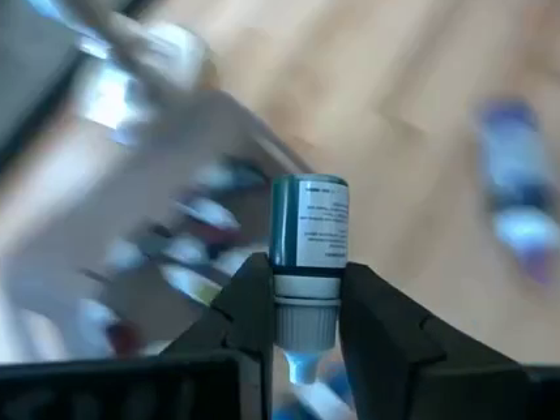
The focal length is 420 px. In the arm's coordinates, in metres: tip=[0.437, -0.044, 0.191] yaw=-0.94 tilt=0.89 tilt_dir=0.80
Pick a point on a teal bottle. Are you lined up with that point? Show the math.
Teal bottle: pixel (308, 223)
Spot straight below the gripper: (315, 277)
Gap right in the picture ≈ 0.002 m
Gap up in the picture ≈ 0.006 m
Picture right, in the arm's axes = (cos(yaw), sin(yaw)) = (cos(-0.94), sin(-0.94)) = (0.590, -0.808)
Picture up, in the arm's axes = (-sin(yaw), cos(yaw)) = (0.808, 0.590)
Move = gap right × picture right + gap up × picture up = 0.002 × (0.590, -0.808) + 0.006 × (0.808, 0.590) = (0.006, 0.002) m
New position = tip + move = (0.437, -0.044) + (0.006, 0.002) = (0.443, -0.042) m
Distance to move = √(0.006² + 0.002²) = 0.006 m
Lined up (within 0.02 m)? 0.006 < 0.02, so yes
